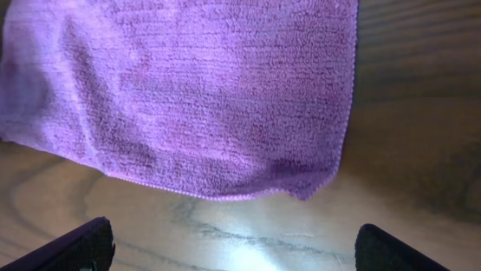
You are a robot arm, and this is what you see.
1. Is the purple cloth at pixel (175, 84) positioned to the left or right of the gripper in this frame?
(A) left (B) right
A
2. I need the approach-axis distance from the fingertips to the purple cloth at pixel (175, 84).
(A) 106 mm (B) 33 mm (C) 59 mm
A
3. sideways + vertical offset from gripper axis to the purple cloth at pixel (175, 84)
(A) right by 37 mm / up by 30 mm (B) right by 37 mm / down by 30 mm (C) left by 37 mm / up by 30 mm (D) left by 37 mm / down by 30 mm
C
